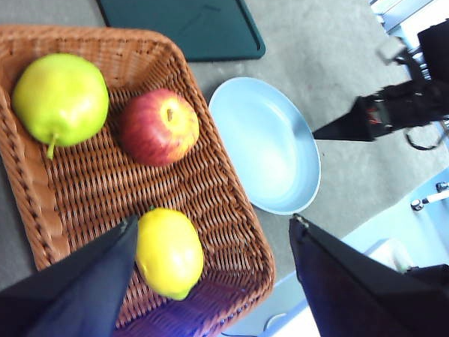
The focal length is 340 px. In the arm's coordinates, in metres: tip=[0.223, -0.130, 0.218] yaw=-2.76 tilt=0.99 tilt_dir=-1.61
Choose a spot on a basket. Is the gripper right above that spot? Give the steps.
Basket: at (13, 150)
Where the gripper would land: (84, 294)
Offset right in the picture ≈ -0.079 m
Offset up in the picture ≈ 0.082 m
Picture right, in the arm's axes = (cos(yaw), sin(yaw)) = (cos(-2.76), sin(-2.76)) = (-0.928, -0.372)
Picture up, in the arm's axes = (-sin(yaw), cos(yaw)) = (0.372, -0.928)
Move = offset right · picture right + offset up · picture up = -0.079 · (-0.928, -0.372) + 0.082 · (0.372, -0.928) = (0.104, -0.047) m
New position = tip + move = (0.223, -0.130) + (0.104, -0.047) = (0.327, -0.177) m
Length of the move = √(0.104² + (-0.047)²) = 0.114 m
Lined up (within 0.02 m)? 0.114 ≥ 0.02, so no
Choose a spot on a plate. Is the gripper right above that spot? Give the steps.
Plate: at (264, 145)
Where the gripper would land: (84, 294)
Offset right in the picture ≈ 0.214 m
Offset up in the picture ≈ 0.213 m
Picture right, in the arm's axes = (cos(yaw), sin(yaw)) = (cos(-2.76), sin(-2.76)) = (-0.928, -0.372)
Picture up, in the arm's axes = (-sin(yaw), cos(yaw)) = (0.372, -0.928)
Move = offset right · picture right + offset up · picture up = 0.214 · (-0.928, -0.372) + 0.213 · (0.372, -0.928) = (-0.119, -0.277) m
New position = tip + move = (0.223, -0.130) + (-0.119, -0.277) = (0.104, -0.407) m
Length of the move = √((-0.119)² + (-0.277)²) = 0.301 m
Lined up (within 0.02 m)? 0.301 ≥ 0.02, so no
